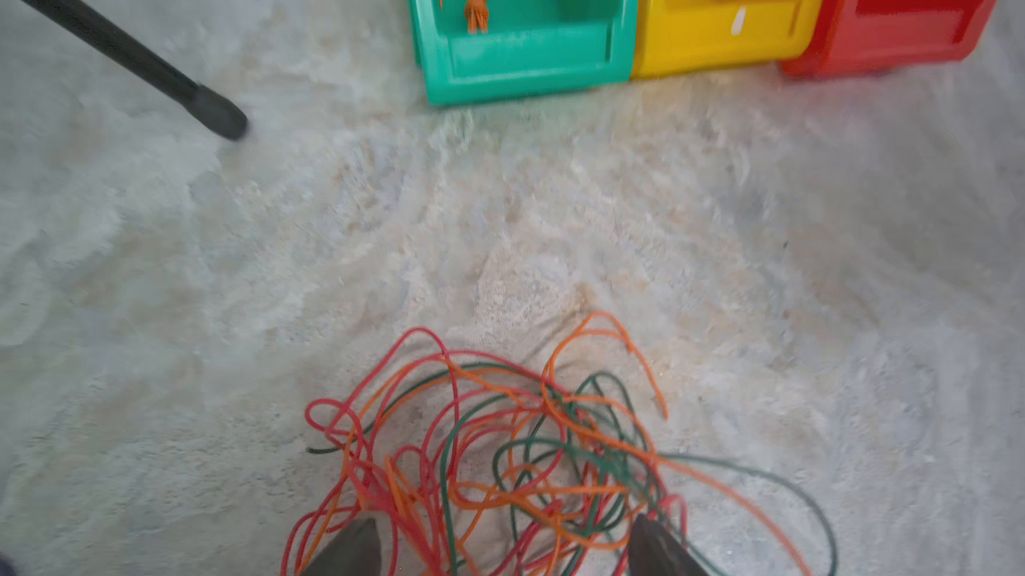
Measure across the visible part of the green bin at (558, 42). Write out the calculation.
True span ≈ 12.3 cm
Edge pixels: (411, 22), (636, 22)
Apparent span = 636 - 411 = 225 px
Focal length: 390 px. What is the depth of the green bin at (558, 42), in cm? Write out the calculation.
Distance = focal length * true span / apparent span = 390 * 12.3 / 225 = 21.3 cm
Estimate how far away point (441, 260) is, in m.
0.207
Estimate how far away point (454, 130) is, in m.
0.236
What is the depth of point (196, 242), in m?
0.197
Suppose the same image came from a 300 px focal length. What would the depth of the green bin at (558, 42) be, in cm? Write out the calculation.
Distance = focal length * true span / apparent span = 300 * 12.3 / 225 = 16.4 cm
